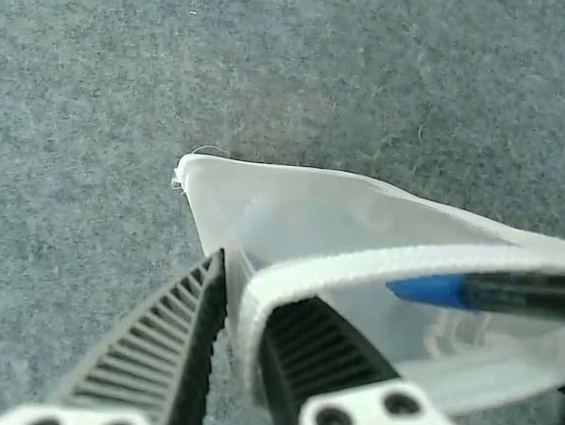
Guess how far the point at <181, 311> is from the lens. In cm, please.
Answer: About 10.7cm from the camera.
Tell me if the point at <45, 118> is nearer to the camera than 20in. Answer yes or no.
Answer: Yes.
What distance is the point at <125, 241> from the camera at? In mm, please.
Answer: The depth is 281mm.
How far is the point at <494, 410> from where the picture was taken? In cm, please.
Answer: 30.1cm from the camera.
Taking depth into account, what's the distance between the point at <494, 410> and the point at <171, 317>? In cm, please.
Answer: About 28.2cm.
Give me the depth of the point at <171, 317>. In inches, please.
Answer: Depth: 4.1in.
